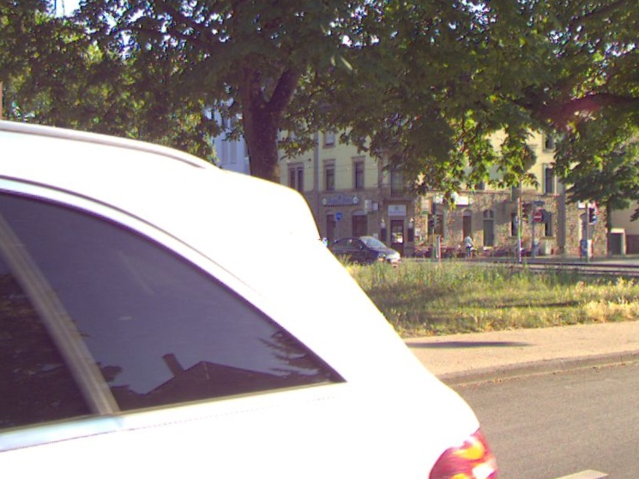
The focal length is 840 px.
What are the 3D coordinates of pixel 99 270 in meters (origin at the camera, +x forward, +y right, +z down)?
(2.23, -0.61, 0.08)

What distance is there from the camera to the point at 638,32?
59.7ft

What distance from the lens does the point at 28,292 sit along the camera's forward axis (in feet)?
8.40

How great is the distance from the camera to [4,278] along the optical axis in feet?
8.38

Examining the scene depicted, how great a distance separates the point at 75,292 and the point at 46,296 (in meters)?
0.10

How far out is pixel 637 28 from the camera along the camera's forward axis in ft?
59.7

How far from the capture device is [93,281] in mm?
2169

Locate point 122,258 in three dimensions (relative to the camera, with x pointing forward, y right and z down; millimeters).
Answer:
(1775, -431, 39)

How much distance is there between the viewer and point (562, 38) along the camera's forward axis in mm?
18446

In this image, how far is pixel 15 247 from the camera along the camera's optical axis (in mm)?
2292

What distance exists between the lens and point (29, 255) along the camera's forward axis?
8.22 feet

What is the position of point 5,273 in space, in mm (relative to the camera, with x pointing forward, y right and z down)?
(2505, -978, 102)

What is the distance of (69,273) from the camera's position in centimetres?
245
